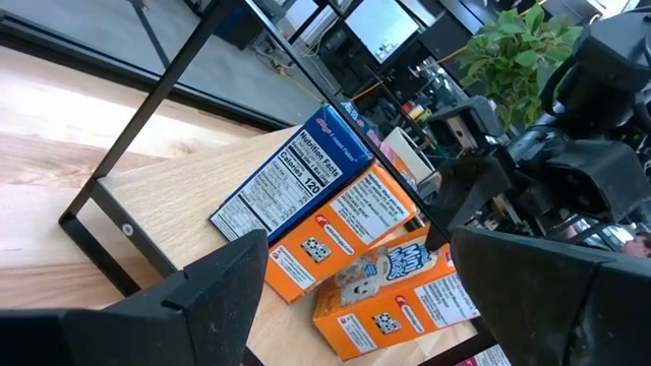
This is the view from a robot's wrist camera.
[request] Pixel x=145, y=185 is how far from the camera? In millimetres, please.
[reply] 217
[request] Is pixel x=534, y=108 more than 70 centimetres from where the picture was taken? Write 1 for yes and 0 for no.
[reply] 0
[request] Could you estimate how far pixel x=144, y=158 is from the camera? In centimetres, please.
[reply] 31.3
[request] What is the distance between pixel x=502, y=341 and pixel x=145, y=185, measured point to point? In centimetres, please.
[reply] 21.7
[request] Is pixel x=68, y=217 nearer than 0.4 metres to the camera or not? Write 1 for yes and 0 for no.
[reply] 1
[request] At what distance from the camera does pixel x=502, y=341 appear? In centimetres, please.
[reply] 8.0
